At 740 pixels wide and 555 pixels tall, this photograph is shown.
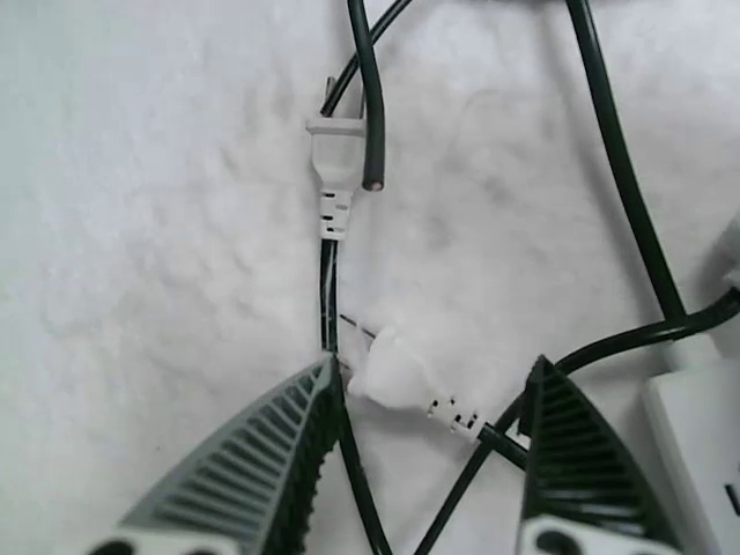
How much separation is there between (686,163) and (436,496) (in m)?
0.12

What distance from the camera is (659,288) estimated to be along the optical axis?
13.7cm

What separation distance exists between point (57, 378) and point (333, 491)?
0.383 ft

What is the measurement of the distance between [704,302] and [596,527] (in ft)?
0.28

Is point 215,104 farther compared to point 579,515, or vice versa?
point 215,104

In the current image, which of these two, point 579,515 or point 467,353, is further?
point 467,353

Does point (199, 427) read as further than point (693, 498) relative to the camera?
Yes

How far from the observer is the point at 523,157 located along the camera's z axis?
0.508ft

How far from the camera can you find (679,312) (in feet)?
0.44

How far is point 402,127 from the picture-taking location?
0.17m

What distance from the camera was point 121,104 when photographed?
203 millimetres

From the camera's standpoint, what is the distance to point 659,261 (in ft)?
0.45

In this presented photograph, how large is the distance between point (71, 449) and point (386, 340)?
0.13 meters

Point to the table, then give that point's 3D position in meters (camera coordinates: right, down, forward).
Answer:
[140,174], at (-0.087, -0.040, 0.197)

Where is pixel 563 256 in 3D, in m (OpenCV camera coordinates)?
(0.055, -0.007, 0.149)

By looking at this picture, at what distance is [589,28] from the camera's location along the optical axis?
5.85 inches

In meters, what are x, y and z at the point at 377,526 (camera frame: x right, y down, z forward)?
(0.002, 0.072, 0.153)

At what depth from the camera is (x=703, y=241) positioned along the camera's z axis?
0.14 metres
